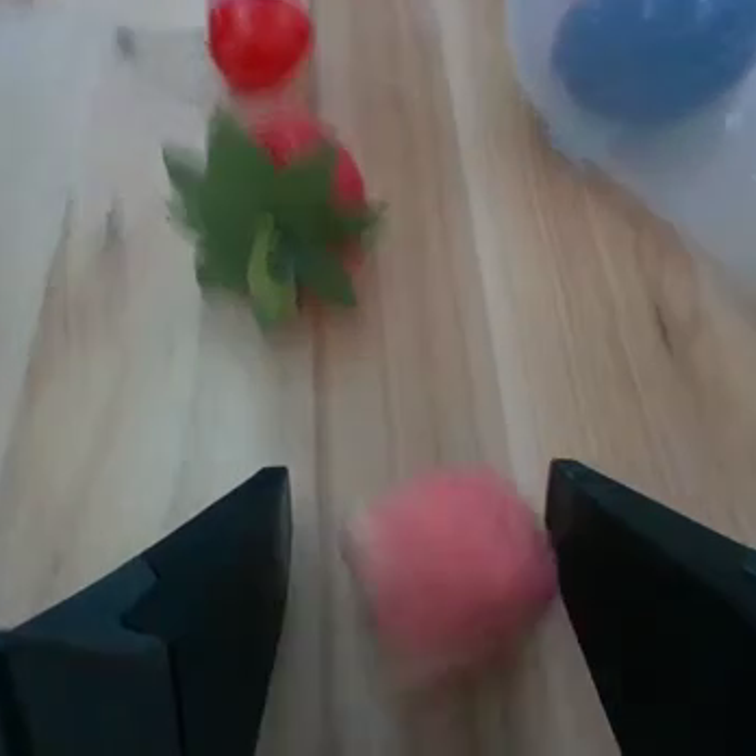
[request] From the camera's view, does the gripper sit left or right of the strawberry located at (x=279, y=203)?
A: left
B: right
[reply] B: right
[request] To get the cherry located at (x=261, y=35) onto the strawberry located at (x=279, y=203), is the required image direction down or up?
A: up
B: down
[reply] B: down
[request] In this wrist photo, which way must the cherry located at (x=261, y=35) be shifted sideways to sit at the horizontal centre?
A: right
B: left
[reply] A: right
